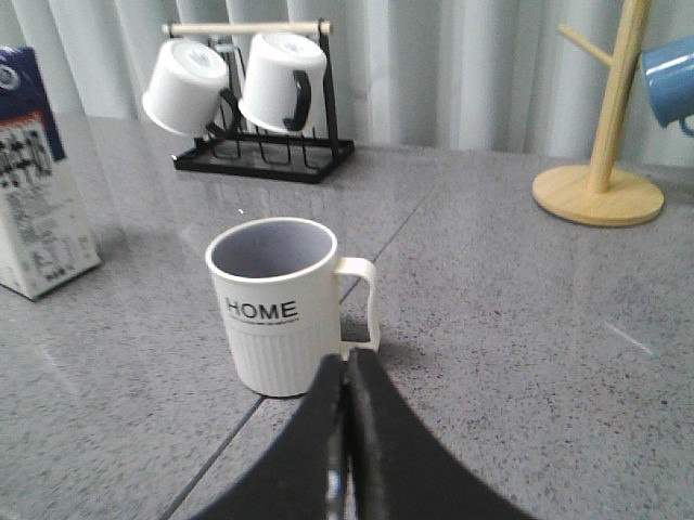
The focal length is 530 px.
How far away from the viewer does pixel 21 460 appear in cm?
32.6

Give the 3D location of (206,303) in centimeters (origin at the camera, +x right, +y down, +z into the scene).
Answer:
(-11.7, 4.8, 45.8)

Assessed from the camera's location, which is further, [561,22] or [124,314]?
[561,22]

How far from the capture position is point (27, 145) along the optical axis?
0.438m

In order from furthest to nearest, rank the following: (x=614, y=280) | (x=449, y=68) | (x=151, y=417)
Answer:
(x=449, y=68) → (x=614, y=280) → (x=151, y=417)

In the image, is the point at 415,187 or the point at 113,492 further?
the point at 415,187

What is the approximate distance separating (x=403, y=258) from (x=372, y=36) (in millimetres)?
362

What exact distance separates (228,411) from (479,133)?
0.529 meters

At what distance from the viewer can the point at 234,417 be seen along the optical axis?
1.128ft

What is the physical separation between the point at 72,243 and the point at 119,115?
1.956ft

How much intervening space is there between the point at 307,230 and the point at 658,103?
35.0 cm

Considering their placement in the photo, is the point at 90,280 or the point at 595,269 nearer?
the point at 595,269

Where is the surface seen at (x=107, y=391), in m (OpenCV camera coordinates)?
(-0.164, 0.100, 0.374)

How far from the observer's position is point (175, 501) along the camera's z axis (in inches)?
11.61

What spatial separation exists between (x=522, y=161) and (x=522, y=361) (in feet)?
1.245

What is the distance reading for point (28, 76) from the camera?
0.426 metres

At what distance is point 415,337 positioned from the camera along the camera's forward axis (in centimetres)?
40.1

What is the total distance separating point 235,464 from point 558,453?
0.186 meters

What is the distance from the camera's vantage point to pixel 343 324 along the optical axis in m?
0.418

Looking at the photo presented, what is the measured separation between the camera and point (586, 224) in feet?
1.749

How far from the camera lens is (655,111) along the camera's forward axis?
1.598 feet

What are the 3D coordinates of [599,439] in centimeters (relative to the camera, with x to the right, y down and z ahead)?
(14.8, 11.1, 31.2)

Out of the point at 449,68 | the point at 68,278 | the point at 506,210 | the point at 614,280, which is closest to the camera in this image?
the point at 614,280
